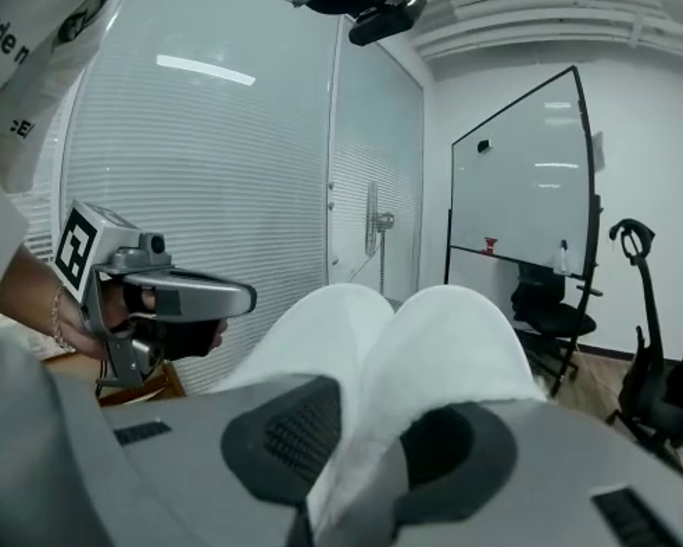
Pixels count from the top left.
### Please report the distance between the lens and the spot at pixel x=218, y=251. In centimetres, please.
74.8

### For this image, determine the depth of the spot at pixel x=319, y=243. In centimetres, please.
105.7

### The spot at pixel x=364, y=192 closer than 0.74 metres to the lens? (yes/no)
no

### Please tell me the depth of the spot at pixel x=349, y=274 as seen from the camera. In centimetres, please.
123.3

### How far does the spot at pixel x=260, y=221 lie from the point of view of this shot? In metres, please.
0.833

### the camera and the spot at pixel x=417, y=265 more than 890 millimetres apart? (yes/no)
yes

